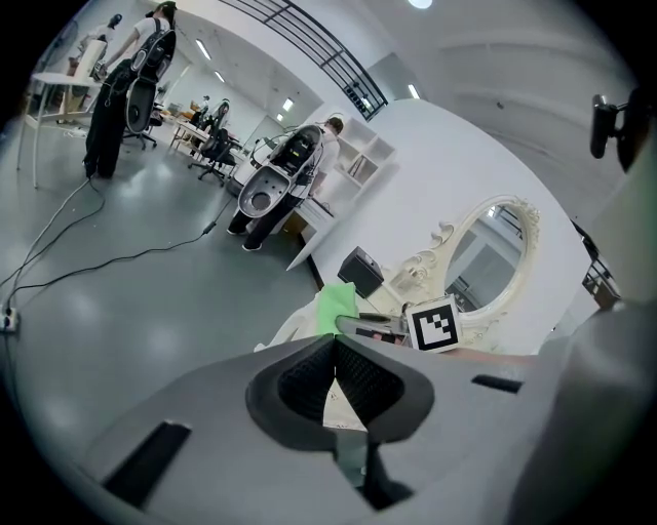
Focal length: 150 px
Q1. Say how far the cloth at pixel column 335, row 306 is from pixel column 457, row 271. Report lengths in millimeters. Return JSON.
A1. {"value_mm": 3479}

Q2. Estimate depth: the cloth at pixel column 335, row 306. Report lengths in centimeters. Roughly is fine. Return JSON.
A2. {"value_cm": 28}

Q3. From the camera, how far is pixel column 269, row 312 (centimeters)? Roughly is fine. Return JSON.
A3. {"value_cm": 115}

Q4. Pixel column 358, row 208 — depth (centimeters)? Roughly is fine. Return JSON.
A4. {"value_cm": 192}

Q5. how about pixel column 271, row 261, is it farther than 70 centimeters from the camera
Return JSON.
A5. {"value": true}

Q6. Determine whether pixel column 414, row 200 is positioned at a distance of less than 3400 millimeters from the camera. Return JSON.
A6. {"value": true}

